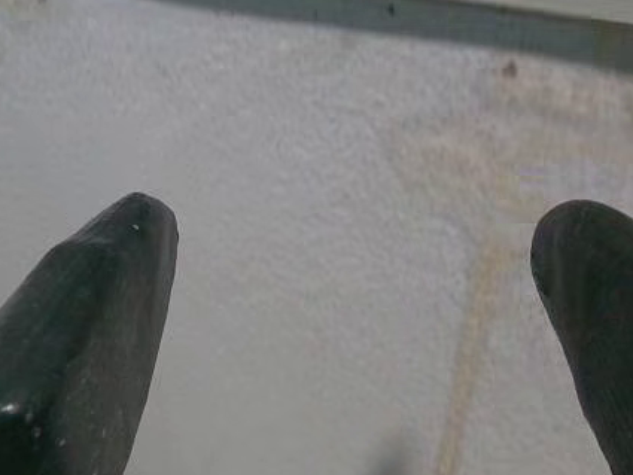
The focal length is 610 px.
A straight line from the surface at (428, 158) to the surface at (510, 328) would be 2 inches long.
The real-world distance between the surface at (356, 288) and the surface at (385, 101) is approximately 3 inches.
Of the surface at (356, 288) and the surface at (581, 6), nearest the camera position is the surface at (581, 6).
